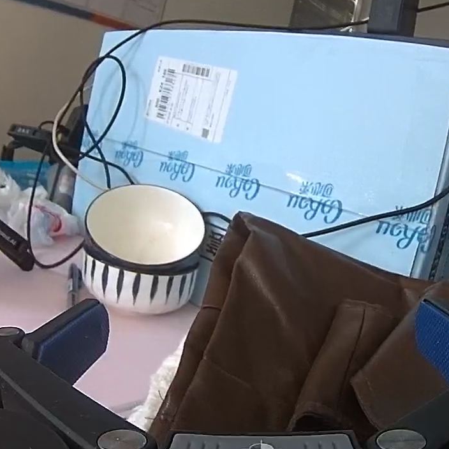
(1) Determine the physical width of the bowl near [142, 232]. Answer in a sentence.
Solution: It's about 4.1 inches across.
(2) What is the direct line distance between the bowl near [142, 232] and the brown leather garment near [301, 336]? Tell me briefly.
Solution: 9.9 inches or so.
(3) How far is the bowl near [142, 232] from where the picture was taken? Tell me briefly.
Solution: Close to 16.8 inches.
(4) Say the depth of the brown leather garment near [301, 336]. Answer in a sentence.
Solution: Its depth is about 8.3 inches.
